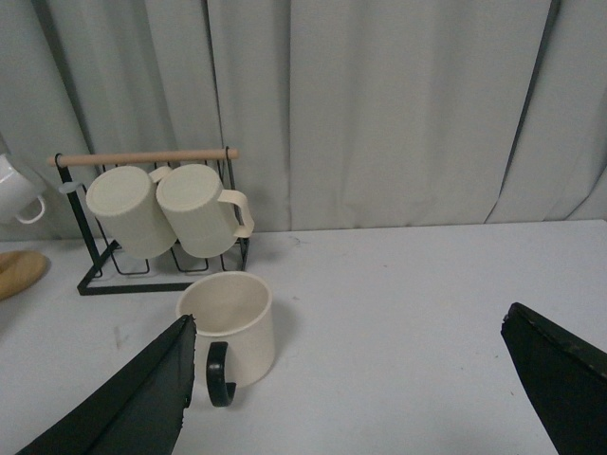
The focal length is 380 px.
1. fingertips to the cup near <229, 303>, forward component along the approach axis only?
around 261 mm
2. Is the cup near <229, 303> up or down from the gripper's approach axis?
down
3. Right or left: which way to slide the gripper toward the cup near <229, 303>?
left
